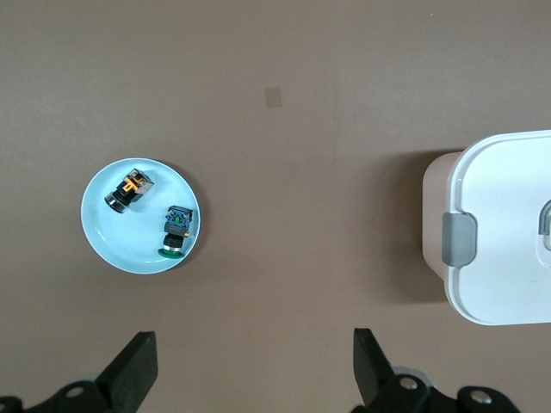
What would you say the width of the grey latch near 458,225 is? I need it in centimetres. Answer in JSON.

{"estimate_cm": 3.6}

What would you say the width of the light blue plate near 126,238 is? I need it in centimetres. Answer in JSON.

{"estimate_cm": 18.3}

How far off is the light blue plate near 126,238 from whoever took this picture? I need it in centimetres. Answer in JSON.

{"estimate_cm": 54.1}

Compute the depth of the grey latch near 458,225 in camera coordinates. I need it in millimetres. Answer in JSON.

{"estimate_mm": 383}

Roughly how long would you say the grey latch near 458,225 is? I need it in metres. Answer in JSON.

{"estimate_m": 0.064}

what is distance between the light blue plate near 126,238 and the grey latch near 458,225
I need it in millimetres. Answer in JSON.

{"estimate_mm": 482}

